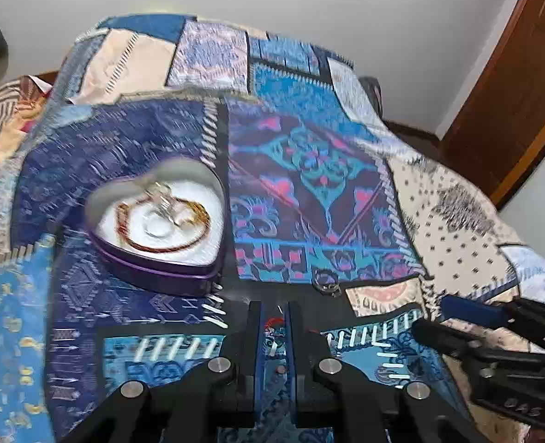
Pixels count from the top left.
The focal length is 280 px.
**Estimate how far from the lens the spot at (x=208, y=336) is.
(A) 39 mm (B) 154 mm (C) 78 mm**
B

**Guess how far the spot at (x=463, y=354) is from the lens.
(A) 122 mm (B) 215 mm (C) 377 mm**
A

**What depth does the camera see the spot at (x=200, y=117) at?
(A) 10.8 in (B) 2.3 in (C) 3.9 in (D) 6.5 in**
A

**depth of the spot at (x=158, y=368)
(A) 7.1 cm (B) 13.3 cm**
B

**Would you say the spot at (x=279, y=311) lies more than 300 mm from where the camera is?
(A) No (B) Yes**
A

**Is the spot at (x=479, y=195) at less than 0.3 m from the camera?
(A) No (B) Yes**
A

